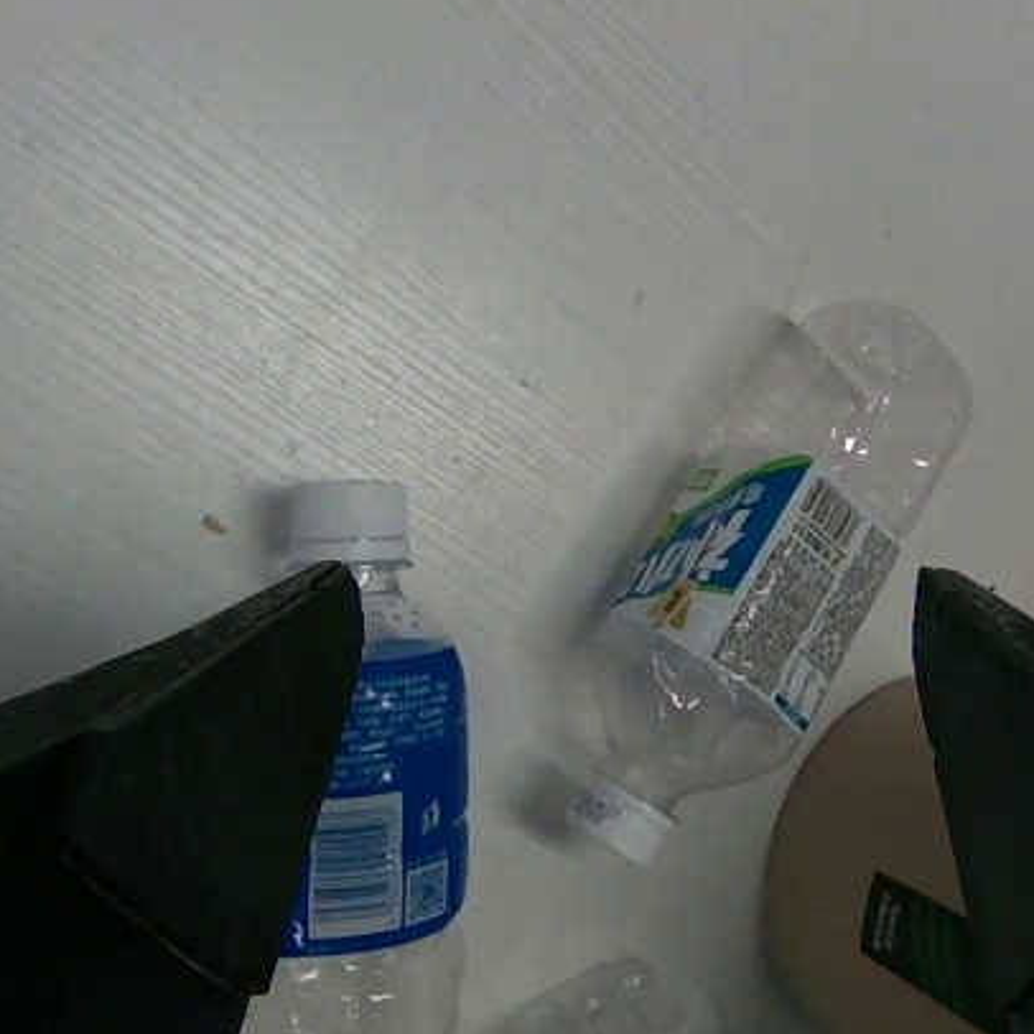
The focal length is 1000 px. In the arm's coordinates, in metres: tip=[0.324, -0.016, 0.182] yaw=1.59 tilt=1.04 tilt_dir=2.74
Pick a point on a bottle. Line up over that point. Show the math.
Bottle: at (729, 627)
Going straight down, the gripper lands at: (364, 553)
Gap right in the picture ≈ 0.099 m
Gap up in the picture ≈ -0.023 m
Picture right, in the arm's axes = (cos(yaw), sin(yaw)) = (cos(1.59), sin(1.59)) = (-0.019, 1.000)
Picture up, in the arm's axes = (-sin(yaw), cos(yaw)) = (-1.000, -0.019)
Move = gap right × picture right + gap up × picture up = 0.099 × (-0.019, 1.000) + (-0.023) × (-1.000, -0.019) = (0.021, 0.099) m
Target = tip + move = (0.324, -0.016) + (0.021, 0.099) = (0.345, 0.083) m
Length of the move = √(0.021² + 0.099²) = 0.101 m
Lined up before moving (within 0.02 m)? 0.101 ≥ 0.02, so no
